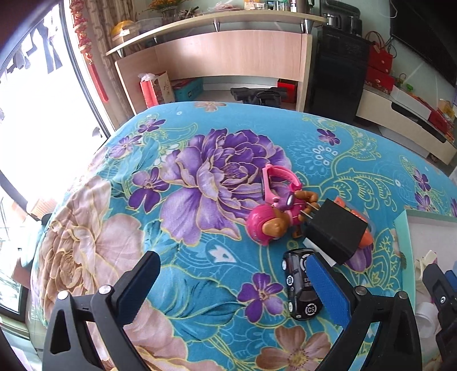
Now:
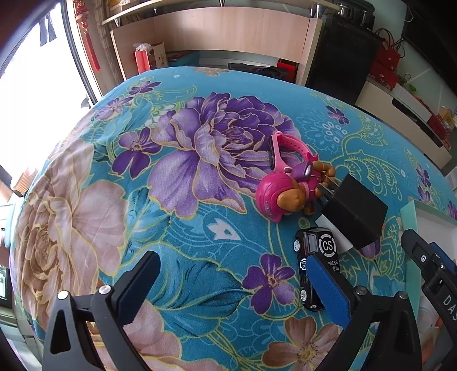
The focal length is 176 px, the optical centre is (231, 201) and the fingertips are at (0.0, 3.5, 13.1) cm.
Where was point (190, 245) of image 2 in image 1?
[195, 267]
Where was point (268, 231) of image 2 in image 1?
[260, 253]
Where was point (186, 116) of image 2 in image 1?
[189, 155]
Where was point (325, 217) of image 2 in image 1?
[308, 239]
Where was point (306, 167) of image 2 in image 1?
[288, 197]
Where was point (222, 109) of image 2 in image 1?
[220, 146]
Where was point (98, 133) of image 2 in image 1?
[113, 171]
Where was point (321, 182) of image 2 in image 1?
[303, 208]
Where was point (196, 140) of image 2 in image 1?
[198, 178]
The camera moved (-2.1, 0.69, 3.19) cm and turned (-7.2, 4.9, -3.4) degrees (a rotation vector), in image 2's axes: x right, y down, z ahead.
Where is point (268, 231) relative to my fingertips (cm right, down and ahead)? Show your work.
In image 1: (260, 253)
Lens distortion: small
Without the rotation = (260, 253) rotated by (7.2, -4.9, 3.4) degrees = (242, 230)
Parallax in x = 242 - 268 = -26 px
Pixels from centre = 242 - 231 = 11 px
Depth = (focal length * move right - pixels from centre * move ahead) / parallax = (176 * (-2.1) - 11 * 3.19) / (-26) = (-369.6 - 35.09) / (-26) = -404.69 / (-26) = 15.6 cm
Right of the camera = (x - centre x) * depth / focal length = (268 - 231) * 15.6 / 176 = 3.3 cm
Down from the camera = (y - centre y) * depth / focal length = (231 - 201) * 15.6 / 176 = 2.7 cm
From the fingertips = (right, down, depth) - fingertips = (3.3, 2.7, 15.6) - (0.0, 3.5, 13.1) = (3.3, -0.8, 2.5) cm
Would closing now pinch that exact spot? no
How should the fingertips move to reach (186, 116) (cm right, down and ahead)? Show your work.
In image 1: (189, 155)
Lens distortion: too large to triangulate
Estimated depth: about 21.5 cm
Right of the camera: about -6.2 cm
Down from the camera: about -11.7 cm
From the fingertips = (right, down, depth) - fingertips = (-6.2, -11.7, 21.5) - (0.0, 3.5, 13.1) = (-6.2, -15.2, 8.4) cm
Would closing now pinch that exact spot? no
